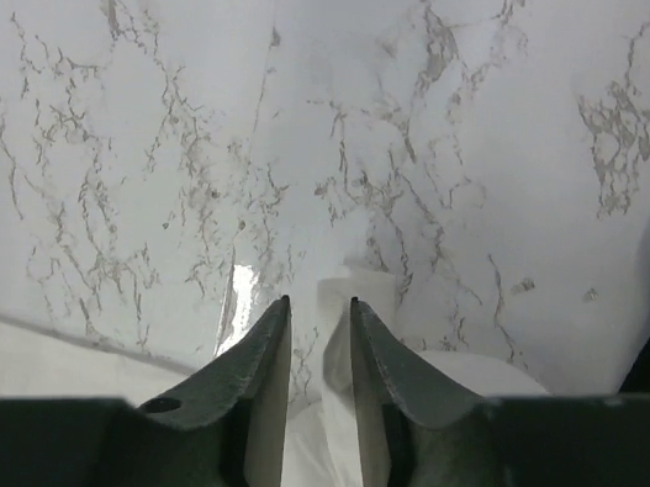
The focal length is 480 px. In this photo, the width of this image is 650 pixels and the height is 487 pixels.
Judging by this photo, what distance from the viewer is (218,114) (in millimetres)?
216

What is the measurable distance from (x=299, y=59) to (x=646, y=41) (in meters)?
0.14

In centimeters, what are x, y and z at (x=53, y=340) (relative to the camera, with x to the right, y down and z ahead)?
(-13.3, 4.8, 23.5)

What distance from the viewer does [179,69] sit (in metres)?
0.22

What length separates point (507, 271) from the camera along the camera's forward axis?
0.20 meters

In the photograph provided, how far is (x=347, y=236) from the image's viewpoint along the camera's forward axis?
20.9 cm

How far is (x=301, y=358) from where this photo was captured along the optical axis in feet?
0.70

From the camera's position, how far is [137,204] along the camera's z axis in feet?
0.74

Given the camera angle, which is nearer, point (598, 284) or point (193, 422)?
point (193, 422)

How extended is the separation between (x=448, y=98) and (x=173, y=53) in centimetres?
12.4

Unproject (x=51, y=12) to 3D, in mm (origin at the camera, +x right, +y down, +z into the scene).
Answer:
(-130, -109, 227)

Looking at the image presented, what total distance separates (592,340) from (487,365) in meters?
0.04

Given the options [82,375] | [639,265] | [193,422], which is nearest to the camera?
[193,422]

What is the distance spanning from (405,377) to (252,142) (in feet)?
0.49

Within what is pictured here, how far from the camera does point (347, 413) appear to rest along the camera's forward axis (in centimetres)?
21.0

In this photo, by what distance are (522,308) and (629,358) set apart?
4.6cm

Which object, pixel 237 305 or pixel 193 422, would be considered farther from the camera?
pixel 237 305

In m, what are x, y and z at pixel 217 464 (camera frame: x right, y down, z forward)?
(-0.014, 0.029, 0.063)

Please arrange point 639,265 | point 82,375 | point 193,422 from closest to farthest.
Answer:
point 193,422
point 639,265
point 82,375

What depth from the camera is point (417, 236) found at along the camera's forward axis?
204 mm

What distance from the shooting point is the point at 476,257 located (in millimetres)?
201

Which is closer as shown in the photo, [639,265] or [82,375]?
[639,265]

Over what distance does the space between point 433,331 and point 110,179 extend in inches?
6.43
